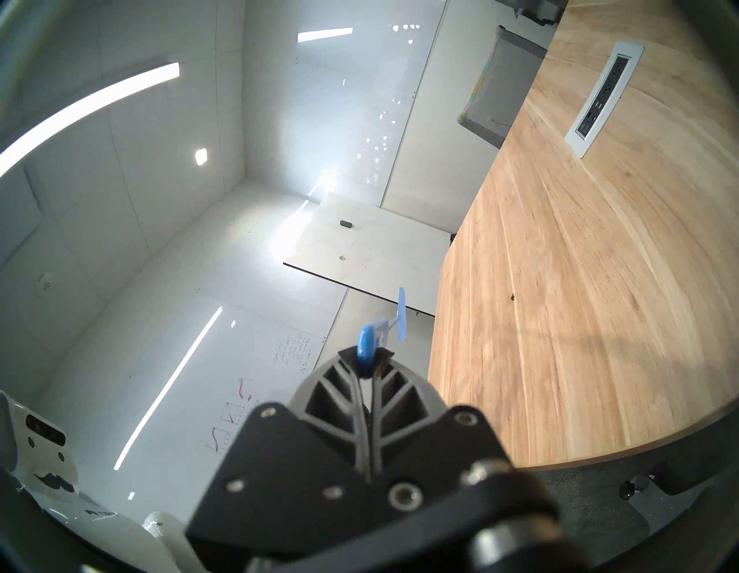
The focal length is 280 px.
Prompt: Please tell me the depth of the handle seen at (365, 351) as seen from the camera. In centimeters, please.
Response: Approximately 12cm

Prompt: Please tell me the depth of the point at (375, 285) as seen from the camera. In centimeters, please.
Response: Approximately 246cm

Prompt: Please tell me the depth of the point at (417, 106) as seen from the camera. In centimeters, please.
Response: Approximately 251cm

